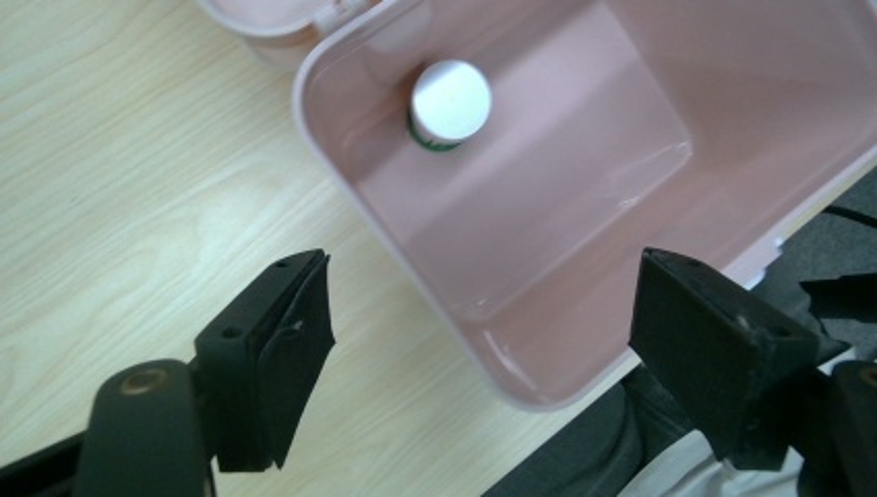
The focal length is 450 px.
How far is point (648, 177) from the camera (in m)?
0.306
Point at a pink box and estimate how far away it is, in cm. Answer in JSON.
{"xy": [536, 382], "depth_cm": 19.5}
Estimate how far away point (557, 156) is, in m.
0.296
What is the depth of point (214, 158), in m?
0.265
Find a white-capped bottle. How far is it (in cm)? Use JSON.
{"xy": [449, 100], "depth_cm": 22.9}
